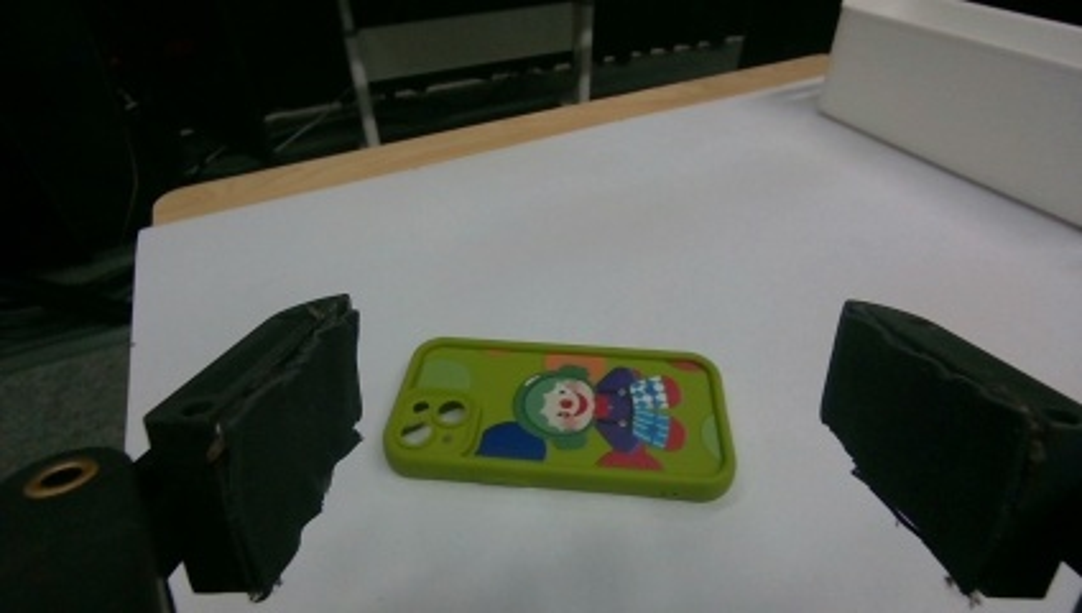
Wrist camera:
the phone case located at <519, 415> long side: 15 centimetres
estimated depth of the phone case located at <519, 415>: 25 centimetres
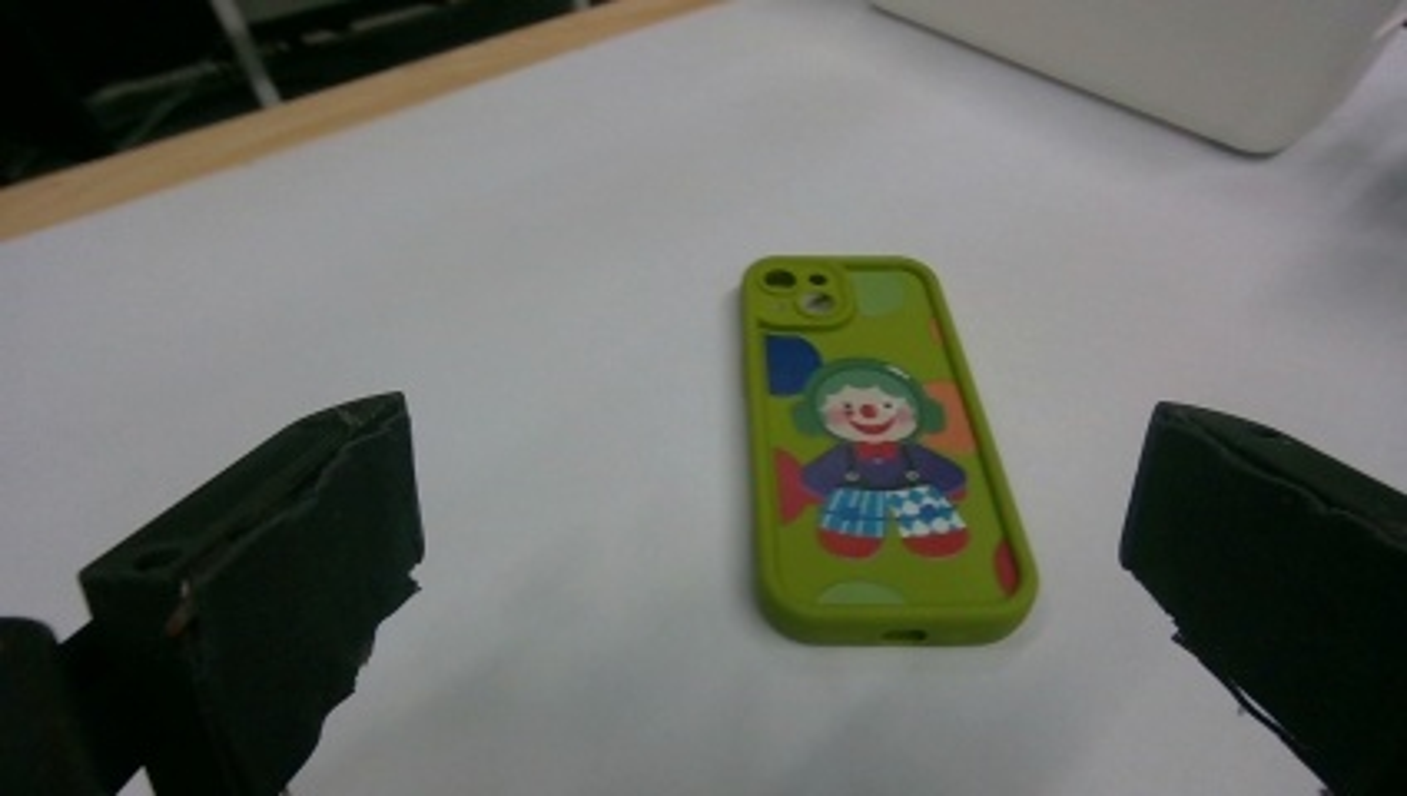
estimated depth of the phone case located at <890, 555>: 20 centimetres
